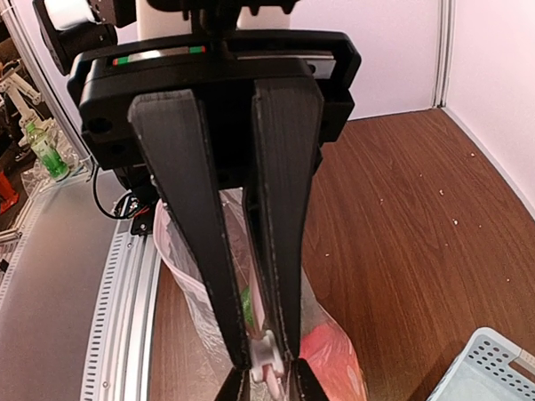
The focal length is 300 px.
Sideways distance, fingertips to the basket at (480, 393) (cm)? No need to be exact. 27 cm right.
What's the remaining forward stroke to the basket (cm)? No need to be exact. Approx. 9 cm.
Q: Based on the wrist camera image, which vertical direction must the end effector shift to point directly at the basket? Down.
